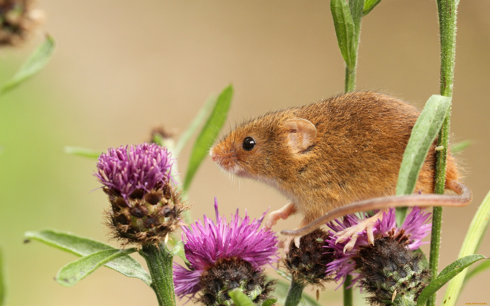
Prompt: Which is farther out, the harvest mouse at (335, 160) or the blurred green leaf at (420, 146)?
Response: harvest mouse

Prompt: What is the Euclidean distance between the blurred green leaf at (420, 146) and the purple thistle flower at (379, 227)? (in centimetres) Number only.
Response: 2.9

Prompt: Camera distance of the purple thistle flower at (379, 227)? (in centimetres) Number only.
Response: 14.1

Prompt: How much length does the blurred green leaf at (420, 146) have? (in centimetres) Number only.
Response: 2.5

